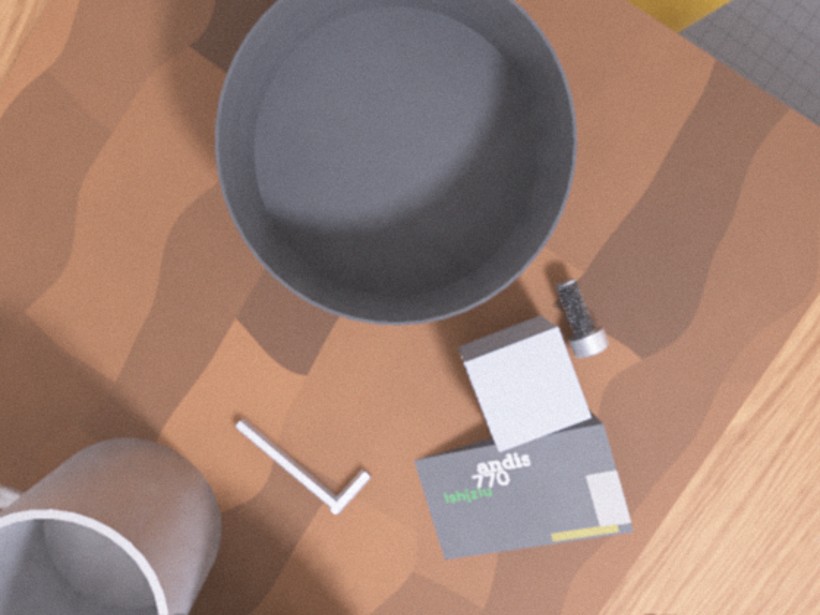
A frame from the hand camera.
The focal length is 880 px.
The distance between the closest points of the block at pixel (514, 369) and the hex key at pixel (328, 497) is 56 millimeters.
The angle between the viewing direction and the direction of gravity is 7 degrees.
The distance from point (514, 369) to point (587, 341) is 42 millimeters.
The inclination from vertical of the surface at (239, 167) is 6 degrees.
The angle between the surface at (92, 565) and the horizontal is 0 degrees.
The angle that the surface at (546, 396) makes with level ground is 0 degrees.
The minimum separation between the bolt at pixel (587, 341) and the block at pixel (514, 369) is 6 millimeters.
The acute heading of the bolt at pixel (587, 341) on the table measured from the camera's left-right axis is 67 degrees.
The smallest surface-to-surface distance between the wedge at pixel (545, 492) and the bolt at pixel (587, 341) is 25 millimeters.
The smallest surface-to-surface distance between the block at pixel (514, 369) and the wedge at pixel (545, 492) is 5 millimeters.
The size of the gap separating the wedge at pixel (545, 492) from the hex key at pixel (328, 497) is 20 millimeters.
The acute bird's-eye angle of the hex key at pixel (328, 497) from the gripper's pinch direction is 42 degrees.
